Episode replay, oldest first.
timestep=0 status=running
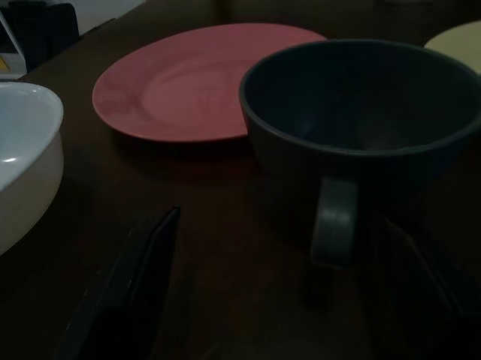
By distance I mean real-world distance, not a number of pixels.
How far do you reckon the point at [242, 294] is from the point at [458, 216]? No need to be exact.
11 centimeters
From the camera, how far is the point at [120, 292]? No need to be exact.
7 centimeters
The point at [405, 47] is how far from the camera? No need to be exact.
14 centimeters
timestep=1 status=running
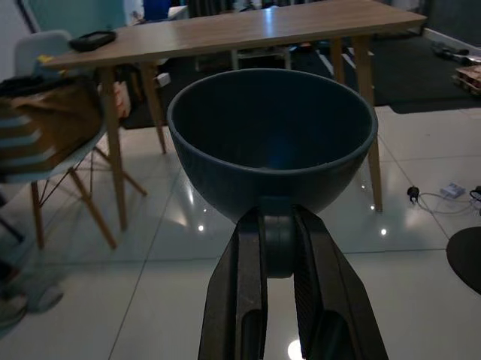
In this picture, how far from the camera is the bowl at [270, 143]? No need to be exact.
17 centimeters
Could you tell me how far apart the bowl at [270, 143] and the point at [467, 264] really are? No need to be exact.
104 centimeters
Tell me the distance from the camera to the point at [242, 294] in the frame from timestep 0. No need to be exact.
13 centimeters
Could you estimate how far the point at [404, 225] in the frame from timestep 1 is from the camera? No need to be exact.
108 centimeters
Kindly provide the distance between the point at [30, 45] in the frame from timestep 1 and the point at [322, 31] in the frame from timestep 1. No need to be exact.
98 centimeters
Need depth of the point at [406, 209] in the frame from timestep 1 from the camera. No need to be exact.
114 centimeters
